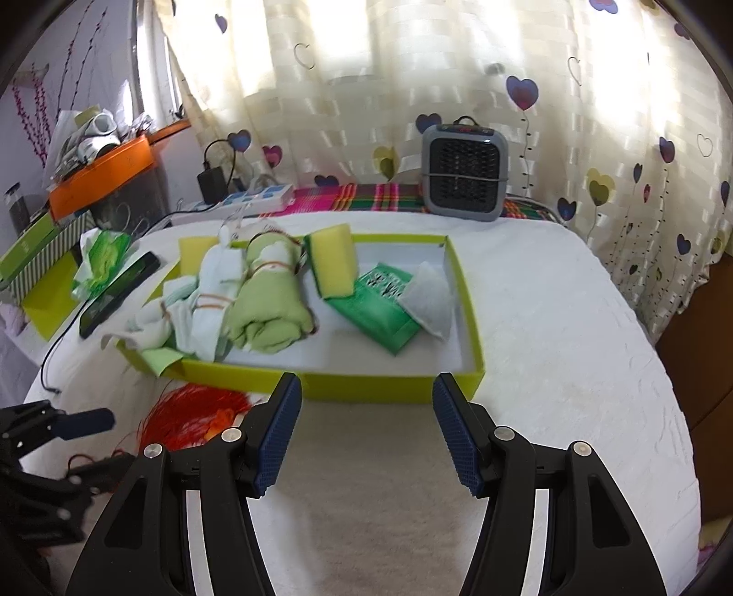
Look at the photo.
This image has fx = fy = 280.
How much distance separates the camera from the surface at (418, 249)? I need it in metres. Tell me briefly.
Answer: Approximately 0.255 m.
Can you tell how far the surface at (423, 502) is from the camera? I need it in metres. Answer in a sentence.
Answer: The surface at (423, 502) sits about 0.121 m away.
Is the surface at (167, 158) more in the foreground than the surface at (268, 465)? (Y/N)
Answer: N
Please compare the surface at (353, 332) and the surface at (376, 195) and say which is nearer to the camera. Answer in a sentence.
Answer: The surface at (353, 332) sits closer.
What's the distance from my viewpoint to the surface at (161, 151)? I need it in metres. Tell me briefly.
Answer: Around 0.461 m.
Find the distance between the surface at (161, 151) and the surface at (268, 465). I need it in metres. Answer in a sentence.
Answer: I get 0.726 m.
